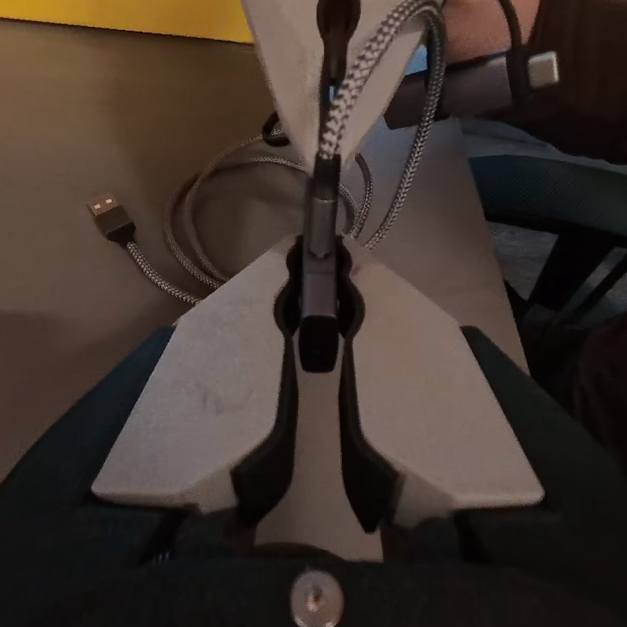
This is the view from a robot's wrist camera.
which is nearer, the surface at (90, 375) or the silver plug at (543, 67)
The silver plug at (543, 67) is nearer.
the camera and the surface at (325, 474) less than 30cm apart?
Yes
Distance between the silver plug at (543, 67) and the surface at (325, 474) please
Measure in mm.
My estimate is 166mm.
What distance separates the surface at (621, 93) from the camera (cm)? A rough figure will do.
Depth: 28cm.
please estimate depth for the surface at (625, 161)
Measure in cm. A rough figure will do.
Somewhere near 33cm.
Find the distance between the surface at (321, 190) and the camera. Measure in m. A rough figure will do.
0.11m, roughly.
